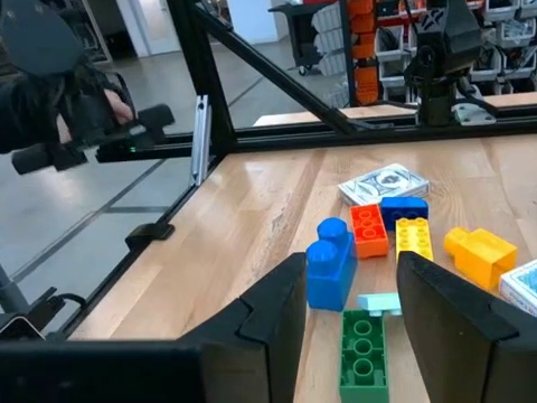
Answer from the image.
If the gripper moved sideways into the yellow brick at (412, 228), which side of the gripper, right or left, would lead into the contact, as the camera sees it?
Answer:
right
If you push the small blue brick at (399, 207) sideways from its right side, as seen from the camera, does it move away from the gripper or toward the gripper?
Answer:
toward the gripper
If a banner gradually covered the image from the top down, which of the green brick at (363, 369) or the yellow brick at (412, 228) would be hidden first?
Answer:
the yellow brick
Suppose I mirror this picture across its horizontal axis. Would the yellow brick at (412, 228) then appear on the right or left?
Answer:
right
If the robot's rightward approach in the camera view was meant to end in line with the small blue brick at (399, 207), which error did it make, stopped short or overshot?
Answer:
stopped short
